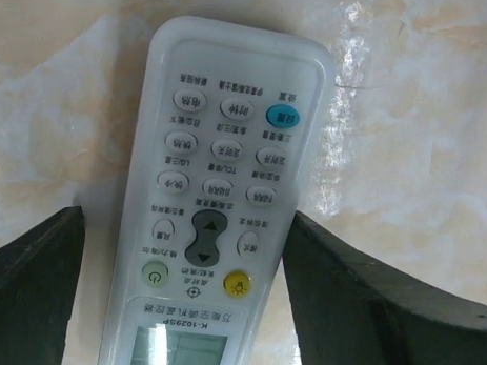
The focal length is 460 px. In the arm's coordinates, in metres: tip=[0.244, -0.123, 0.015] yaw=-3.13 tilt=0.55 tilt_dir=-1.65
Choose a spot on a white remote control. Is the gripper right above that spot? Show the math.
White remote control: pixel (238, 84)
Going straight down, the gripper lands at: (178, 222)
Offset right in the picture ≈ 0.015 m
Offset up in the picture ≈ 0.048 m
Picture right, in the arm's axes = (cos(yaw), sin(yaw)) = (cos(-3.13), sin(-3.13)) = (-1.000, -0.012)
Picture up, in the arm's axes = (-sin(yaw), cos(yaw)) = (0.012, -1.000)
Move = offset right × picture right + offset up × picture up = 0.015 × (-1.000, -0.012) + 0.048 × (0.012, -1.000) = (-0.014, -0.048) m
Target = tip + move = (0.244, -0.123) + (-0.014, -0.048) = (0.230, -0.171) m
Distance to move = √((-0.014)² + (-0.048)²) = 0.050 m
Lined up (within 0.02 m)? 0.050 ≥ 0.02, so no
